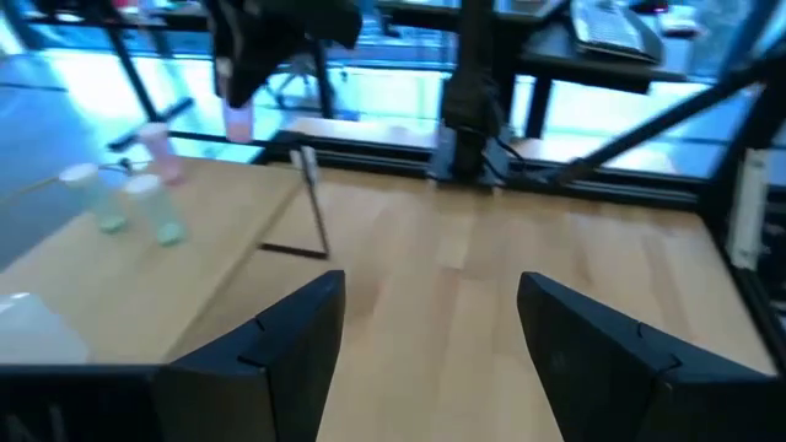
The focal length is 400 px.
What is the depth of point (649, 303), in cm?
47.1
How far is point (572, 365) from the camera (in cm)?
7.9
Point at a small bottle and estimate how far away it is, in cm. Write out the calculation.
Position in the image: (80, 177)
Edge pixels: (73, 166), (123, 226)
Size in pixels = √((123 - 73)² + (226 - 166)²) = 78 px
True size ≈ 6.7 cm
Depth = focal length × true size / size in pixels = 400 × 6.7 / 78 = 34.4 cm
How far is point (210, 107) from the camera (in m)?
2.855
